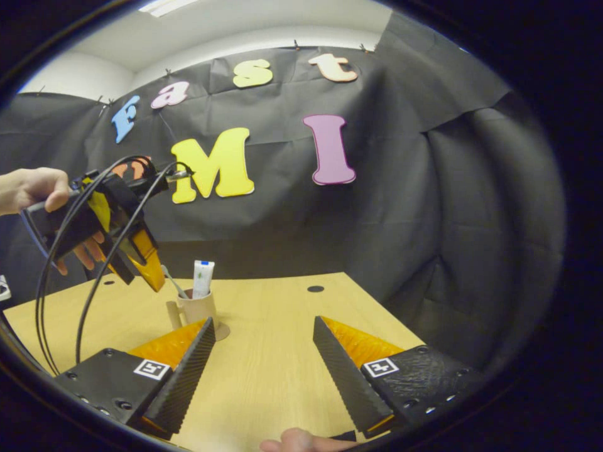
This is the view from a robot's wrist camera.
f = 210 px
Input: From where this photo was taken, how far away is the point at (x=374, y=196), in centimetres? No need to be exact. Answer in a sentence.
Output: The z-distance from the camera to the point at (x=374, y=196) is 68 centimetres.
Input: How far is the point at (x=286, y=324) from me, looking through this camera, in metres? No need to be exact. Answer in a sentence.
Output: The point at (x=286, y=324) appears at a camera distance of 0.39 metres.
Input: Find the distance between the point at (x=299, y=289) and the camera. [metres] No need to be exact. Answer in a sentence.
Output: From the lens, the point at (x=299, y=289) is about 0.59 metres away.
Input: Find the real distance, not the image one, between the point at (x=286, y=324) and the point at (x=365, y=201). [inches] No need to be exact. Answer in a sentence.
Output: Measured point to point, the point at (x=286, y=324) and the point at (x=365, y=201) are 20 inches apart.
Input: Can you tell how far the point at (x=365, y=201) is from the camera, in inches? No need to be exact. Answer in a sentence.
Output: Seen from the camera, the point at (x=365, y=201) lies at a depth of 27 inches.
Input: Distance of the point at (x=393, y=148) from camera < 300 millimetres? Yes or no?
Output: no
